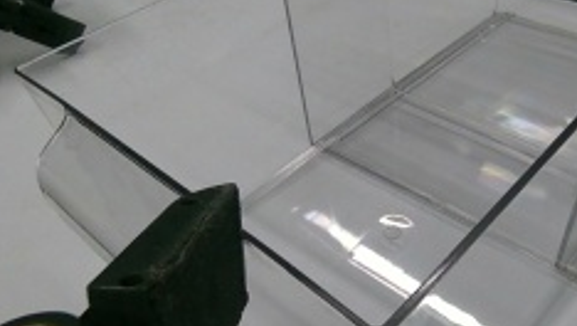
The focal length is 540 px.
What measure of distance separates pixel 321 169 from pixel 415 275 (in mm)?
83

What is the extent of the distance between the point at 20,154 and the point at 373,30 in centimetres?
21.1

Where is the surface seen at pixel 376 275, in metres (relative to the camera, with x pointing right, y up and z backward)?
(0.036, -0.046, -0.217)

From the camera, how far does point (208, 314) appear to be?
3.28 inches

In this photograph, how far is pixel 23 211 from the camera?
0.289m

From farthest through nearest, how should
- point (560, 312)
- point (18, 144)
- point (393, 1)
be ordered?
1. point (18, 144)
2. point (393, 1)
3. point (560, 312)

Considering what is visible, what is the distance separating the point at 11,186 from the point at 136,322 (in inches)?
10.53

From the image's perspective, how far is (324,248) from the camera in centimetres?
23.4

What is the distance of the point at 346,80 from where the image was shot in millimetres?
263

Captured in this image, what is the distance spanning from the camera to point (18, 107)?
36.9cm

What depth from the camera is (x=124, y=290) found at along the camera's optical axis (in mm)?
68

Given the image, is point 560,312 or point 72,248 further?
point 72,248

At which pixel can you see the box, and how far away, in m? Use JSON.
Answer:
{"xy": [437, 154], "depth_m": 0.267}

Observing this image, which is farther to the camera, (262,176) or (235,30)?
(262,176)

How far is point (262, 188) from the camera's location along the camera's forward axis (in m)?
0.270

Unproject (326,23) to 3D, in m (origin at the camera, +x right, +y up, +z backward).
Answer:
(0.018, 0.061, -0.242)

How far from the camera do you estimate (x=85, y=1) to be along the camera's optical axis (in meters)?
0.495

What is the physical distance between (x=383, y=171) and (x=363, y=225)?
0.121ft
